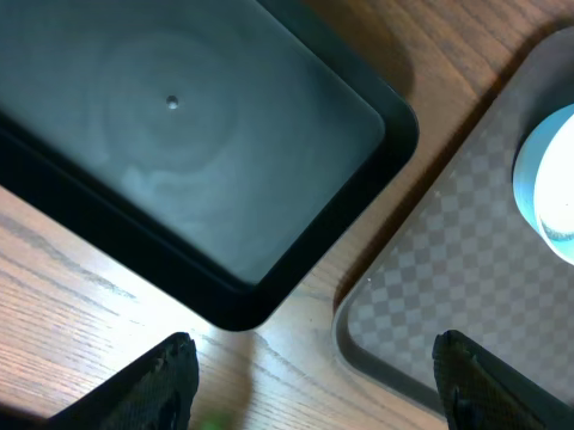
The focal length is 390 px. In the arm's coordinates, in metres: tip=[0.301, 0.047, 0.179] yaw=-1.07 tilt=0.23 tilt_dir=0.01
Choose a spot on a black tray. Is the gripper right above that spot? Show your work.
Black tray: at (156, 157)
Where the gripper would land: (283, 195)
Error right in the picture ≈ -0.085 m
Error up in the picture ≈ 0.027 m
Picture right, in the arm's axes = (cos(yaw), sin(yaw)) = (cos(-1.07), sin(-1.07)) = (0.480, -0.877)
Picture up, in the arm's axes = (-sin(yaw), cos(yaw)) = (0.877, 0.480)
Move = error right * picture right + error up * picture up = -0.085 * (0.480, -0.877) + 0.027 * (0.877, 0.480) = (-0.017, 0.088) m
Target = tip + move = (0.301, 0.047) + (-0.017, 0.088) = (0.284, 0.135) m
Distance to move = sqrt((-0.017)^2 + 0.088^2) = 0.090 m
Lined up (within 0.02 m)? 0.090 >= 0.02, so no
